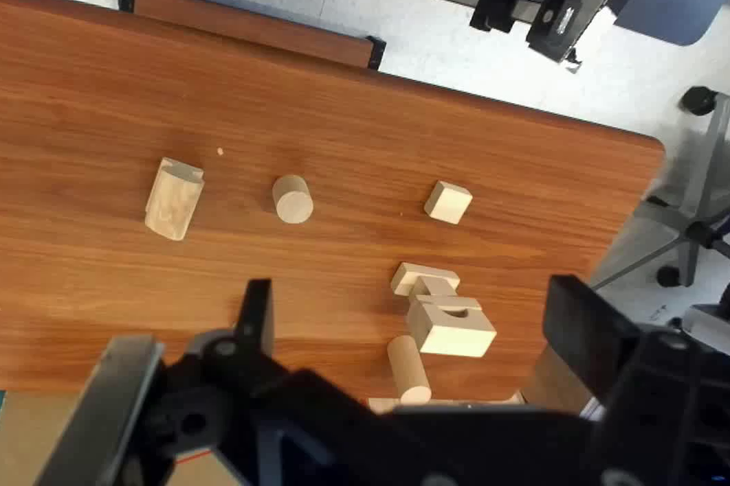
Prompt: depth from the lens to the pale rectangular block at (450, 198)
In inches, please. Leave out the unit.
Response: 16.9

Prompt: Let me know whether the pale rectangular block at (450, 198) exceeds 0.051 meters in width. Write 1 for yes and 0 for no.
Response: 0

